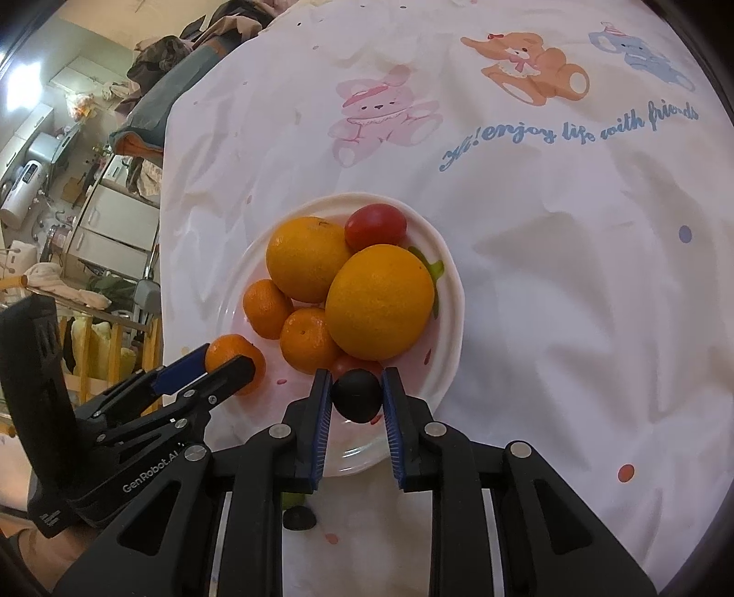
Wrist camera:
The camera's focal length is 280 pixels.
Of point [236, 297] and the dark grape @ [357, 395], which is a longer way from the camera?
point [236, 297]
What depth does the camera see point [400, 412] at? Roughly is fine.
approx. 9 cm
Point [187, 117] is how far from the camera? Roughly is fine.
approx. 34 cm
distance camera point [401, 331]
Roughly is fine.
approx. 14 cm
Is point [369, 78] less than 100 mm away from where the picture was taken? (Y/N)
N
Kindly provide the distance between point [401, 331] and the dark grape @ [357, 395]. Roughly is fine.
approx. 4 cm
